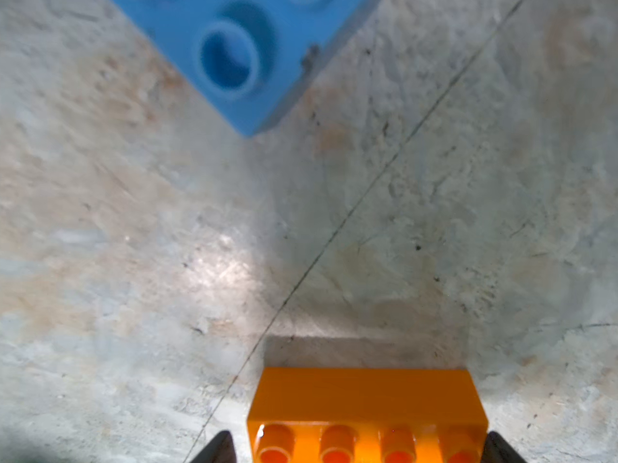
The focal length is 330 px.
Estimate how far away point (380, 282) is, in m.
0.089
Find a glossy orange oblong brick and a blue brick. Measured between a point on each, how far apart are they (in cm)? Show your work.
Glossy orange oblong brick: at (359, 417), depth: about 8.5 cm
Blue brick: at (249, 37), depth: about 4.7 cm
Gap across the image: about 6.9 cm
Depth gap = 8.5 - 4.7 = 3.8 cm
Straight-line distance = sqrt(gap across the image^2 + depth gap^2) = sqrt(6.9^2 + 3.8^2) = 7.9 cm
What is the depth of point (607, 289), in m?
0.090
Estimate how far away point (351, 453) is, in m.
0.083
